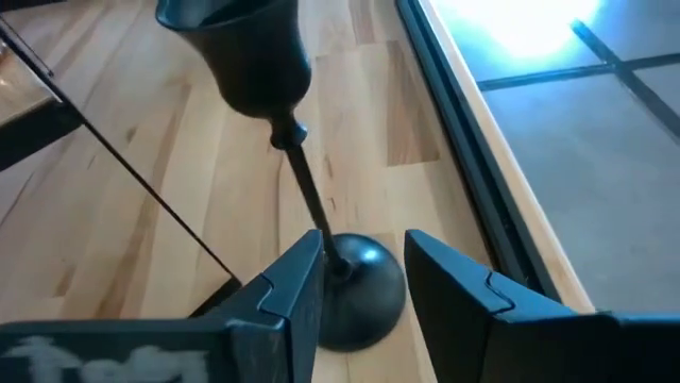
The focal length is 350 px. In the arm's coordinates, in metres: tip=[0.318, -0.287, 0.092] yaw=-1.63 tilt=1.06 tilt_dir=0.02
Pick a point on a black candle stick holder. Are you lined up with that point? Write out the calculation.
Black candle stick holder: pixel (241, 32)
Spot straight below the gripper: (384, 341)
Error right in the image ≈ -0.020 m
Error up in the image ≈ 0.010 m
Image right, in the arm's axes = (cos(yaw), sin(yaw)) = (cos(-1.63), sin(-1.63)) = (-0.059, -0.998)
Image up, in the arm's axes = (-sin(yaw), cos(yaw)) = (0.998, -0.059)
Move = error right × image right + error up × image up = -0.020 × (-0.059, -0.998) + 0.010 × (0.998, -0.059) = (0.011, 0.019) m
New position = tip + move = (0.318, -0.287) + (0.011, 0.019) = (0.329, -0.268) m
Distance to move = √(0.011² + 0.019²) = 0.022 m
Lined up (within 0.02 m)? 0.022 ≥ 0.02, so no
